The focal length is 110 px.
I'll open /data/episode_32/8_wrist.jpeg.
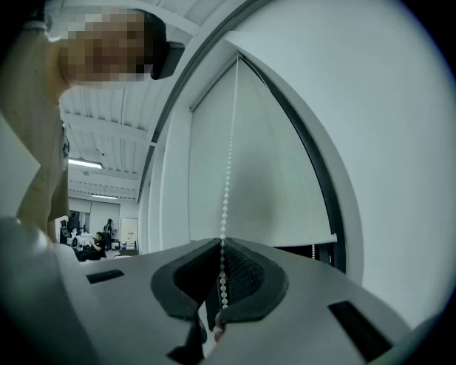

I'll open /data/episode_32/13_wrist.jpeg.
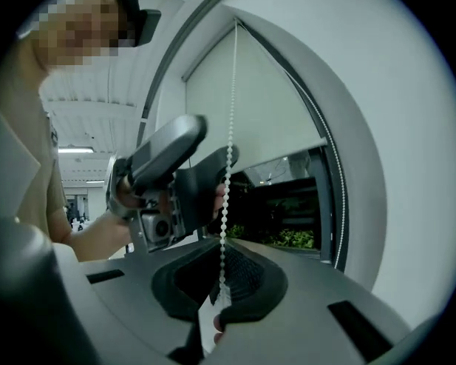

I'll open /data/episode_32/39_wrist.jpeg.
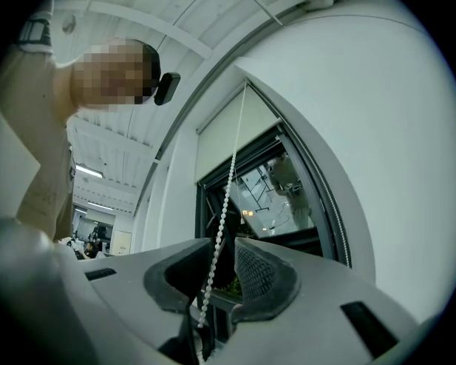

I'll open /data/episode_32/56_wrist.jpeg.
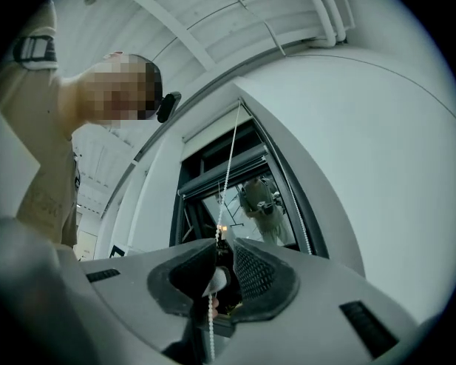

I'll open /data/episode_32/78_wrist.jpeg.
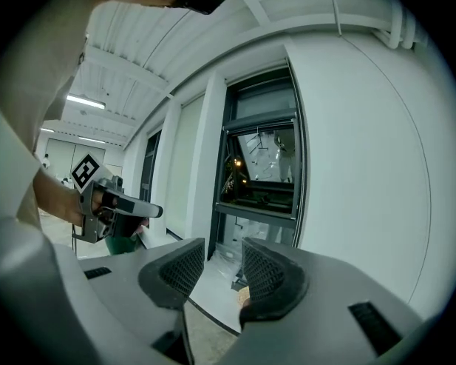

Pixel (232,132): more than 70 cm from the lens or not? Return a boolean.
true
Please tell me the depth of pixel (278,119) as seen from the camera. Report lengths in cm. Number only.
85.6
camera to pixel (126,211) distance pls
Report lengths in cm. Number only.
15.3
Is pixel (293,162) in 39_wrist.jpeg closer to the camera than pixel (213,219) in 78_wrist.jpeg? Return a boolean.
true
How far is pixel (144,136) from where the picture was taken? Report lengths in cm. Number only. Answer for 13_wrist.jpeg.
187.0
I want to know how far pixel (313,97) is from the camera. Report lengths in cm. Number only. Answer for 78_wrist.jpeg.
48.3
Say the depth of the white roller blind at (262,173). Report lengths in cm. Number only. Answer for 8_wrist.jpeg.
42.4
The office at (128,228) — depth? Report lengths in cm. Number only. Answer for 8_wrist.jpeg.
425.8
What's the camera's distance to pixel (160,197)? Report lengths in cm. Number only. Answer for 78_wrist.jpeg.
154.8
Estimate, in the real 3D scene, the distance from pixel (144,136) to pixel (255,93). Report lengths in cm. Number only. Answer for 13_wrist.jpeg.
241.1
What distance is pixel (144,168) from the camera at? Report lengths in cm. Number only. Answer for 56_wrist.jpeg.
158.3
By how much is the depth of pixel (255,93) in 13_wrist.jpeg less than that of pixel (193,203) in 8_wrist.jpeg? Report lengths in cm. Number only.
36.4
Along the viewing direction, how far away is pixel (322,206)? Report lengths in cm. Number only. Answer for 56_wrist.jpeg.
23.4
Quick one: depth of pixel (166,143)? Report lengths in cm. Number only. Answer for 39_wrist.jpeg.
161.3
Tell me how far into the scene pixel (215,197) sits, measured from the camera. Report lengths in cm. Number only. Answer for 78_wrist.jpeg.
112.3
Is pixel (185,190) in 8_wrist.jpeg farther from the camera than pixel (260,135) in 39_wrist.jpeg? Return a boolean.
true
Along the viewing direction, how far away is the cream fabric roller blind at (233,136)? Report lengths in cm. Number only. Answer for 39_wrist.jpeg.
75.0
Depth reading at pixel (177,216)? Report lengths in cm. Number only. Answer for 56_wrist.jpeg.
77.2
